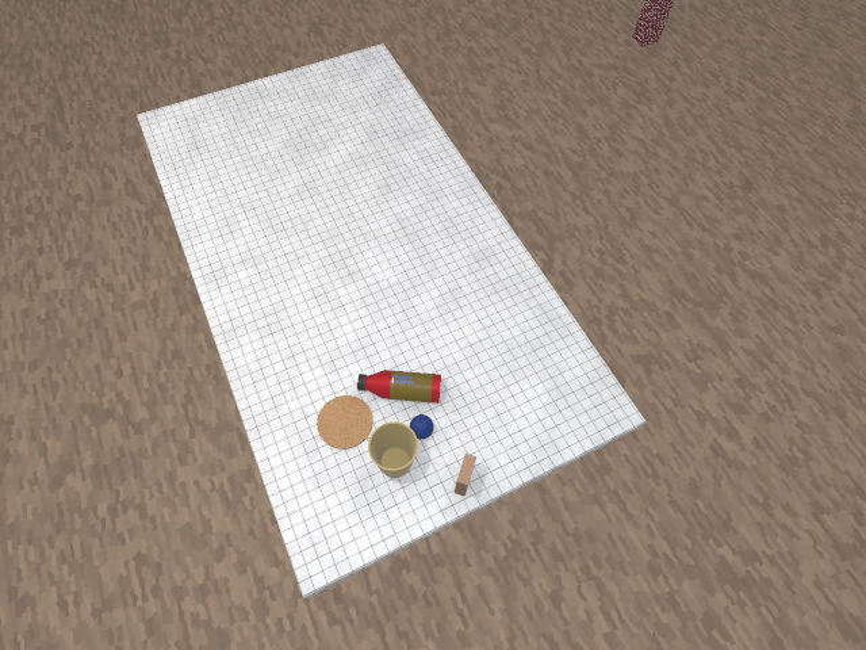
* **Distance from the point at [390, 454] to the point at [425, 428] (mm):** 78
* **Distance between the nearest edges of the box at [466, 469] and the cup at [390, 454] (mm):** 74
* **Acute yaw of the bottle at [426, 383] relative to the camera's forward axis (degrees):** 87
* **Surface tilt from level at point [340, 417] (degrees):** 0
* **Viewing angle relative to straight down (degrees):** 29
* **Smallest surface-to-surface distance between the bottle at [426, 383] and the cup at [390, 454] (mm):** 74
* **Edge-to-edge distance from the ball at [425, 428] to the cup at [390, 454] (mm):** 20
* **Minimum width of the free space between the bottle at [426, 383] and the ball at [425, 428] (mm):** 25
